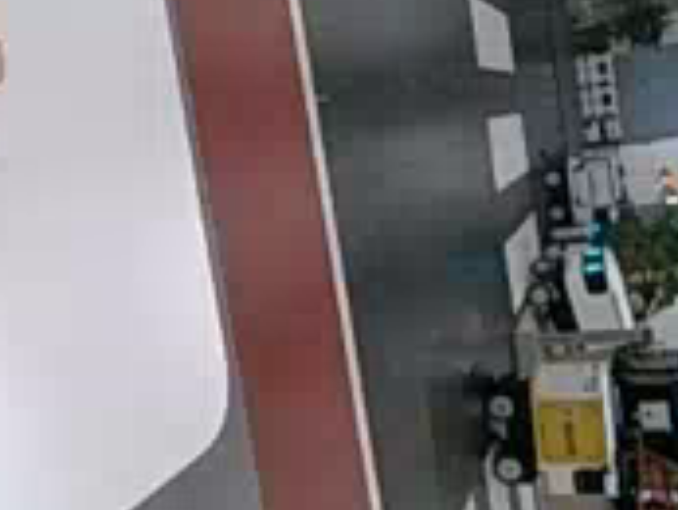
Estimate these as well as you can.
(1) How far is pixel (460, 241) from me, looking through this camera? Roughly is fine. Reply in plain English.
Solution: Depth: 5.2 m.
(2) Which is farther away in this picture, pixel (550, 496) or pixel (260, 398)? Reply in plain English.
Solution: pixel (550, 496)
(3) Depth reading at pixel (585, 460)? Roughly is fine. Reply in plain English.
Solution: Maybe 5.0 m.
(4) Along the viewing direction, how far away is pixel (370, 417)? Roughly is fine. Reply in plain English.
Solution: Close to 3.4 m.
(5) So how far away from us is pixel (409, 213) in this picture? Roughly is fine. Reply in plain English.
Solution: It's roughly 4.3 m from the lens.
